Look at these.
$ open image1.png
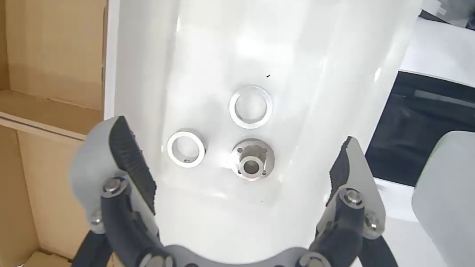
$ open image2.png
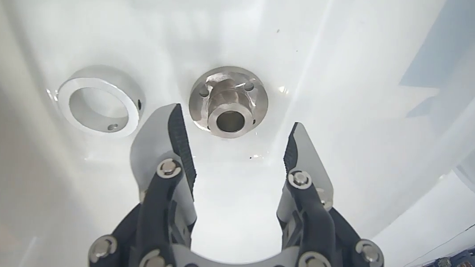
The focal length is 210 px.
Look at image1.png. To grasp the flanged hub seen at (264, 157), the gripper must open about 55 millimetres.
